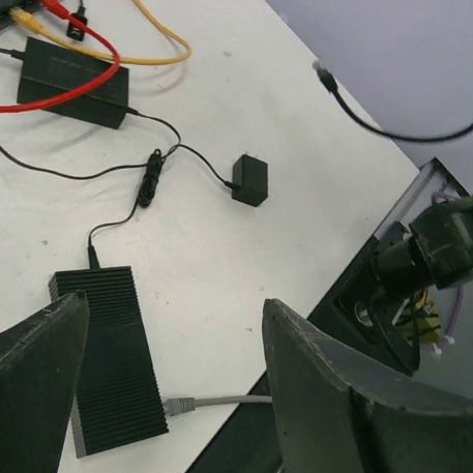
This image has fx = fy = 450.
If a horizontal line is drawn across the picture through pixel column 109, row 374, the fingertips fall above it.
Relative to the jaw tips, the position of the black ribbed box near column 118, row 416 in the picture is lower.
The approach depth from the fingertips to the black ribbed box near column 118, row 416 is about 34 mm.
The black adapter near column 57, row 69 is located 361 mm from the end effector's fingertips.
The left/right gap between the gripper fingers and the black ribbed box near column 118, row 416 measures 46 mm left.
